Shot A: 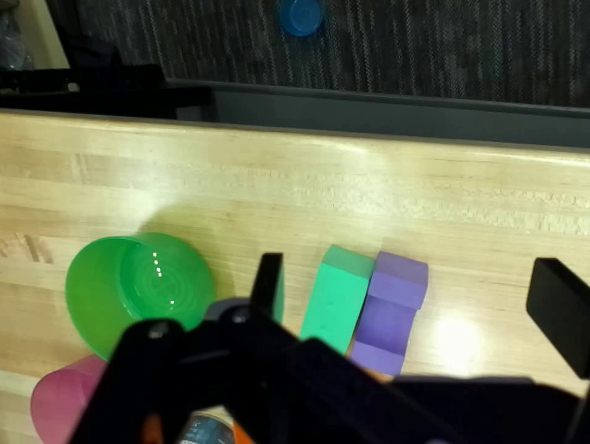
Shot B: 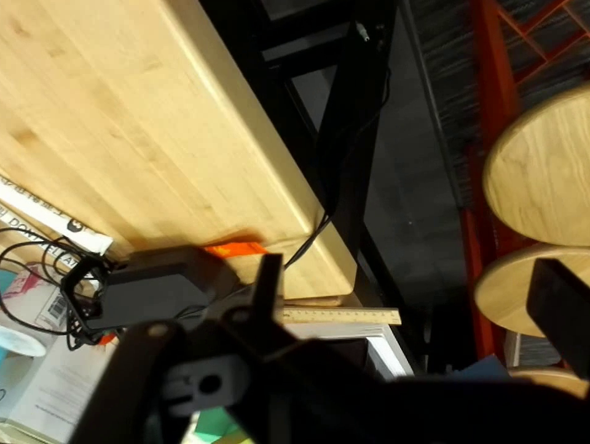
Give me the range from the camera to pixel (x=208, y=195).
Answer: 0.410 m
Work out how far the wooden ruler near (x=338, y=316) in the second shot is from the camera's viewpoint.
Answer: 0.507 m
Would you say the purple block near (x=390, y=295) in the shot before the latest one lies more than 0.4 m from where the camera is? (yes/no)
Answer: no
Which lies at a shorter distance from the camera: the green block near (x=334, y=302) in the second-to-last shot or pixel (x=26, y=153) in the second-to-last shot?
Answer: the green block near (x=334, y=302) in the second-to-last shot
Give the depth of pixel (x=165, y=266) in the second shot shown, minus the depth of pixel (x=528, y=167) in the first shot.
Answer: 0.169 m
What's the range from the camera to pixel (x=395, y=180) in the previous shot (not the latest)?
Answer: 0.315 m
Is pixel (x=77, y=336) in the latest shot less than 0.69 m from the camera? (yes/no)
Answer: yes
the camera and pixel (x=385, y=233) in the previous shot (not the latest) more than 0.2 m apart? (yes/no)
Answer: yes
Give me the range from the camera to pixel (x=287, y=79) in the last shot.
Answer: 1.114 m
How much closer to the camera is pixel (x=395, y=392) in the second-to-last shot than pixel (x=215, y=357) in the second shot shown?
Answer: 0.031 m
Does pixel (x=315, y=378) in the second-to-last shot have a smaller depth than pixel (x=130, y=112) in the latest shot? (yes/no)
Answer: yes
